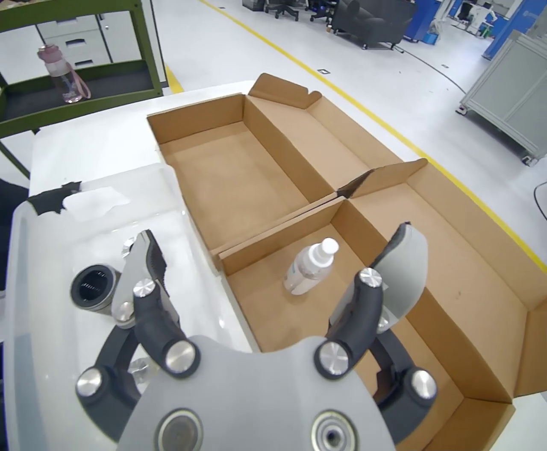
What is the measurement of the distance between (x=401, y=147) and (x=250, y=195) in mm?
1590

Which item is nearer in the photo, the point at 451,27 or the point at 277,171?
the point at 277,171

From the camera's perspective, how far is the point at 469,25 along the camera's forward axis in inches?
163.65

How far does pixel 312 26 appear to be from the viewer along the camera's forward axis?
301.6 cm

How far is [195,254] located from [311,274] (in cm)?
18.7

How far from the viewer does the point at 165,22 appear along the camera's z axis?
8.216 feet

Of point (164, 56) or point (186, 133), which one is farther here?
point (164, 56)

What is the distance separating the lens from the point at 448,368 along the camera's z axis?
9.84 inches

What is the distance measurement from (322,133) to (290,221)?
31.1 cm

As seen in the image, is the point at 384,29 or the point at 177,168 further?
the point at 384,29

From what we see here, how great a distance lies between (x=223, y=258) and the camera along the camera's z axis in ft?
0.813

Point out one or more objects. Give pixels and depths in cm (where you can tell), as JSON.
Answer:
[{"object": "white bottle", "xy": [310, 267], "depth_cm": 21.0}, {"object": "clear bin", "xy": [99, 183]}, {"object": "black ring", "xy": [91, 287]}]

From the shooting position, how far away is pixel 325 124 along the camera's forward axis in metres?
0.531

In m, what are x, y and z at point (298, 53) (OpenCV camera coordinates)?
(0.339, -1.899, 2.307)

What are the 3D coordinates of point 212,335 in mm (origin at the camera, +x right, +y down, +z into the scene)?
(-75, 156, 262)

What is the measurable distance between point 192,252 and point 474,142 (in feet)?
8.158

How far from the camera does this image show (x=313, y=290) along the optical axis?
0.983 feet

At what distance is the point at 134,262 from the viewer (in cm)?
9.3
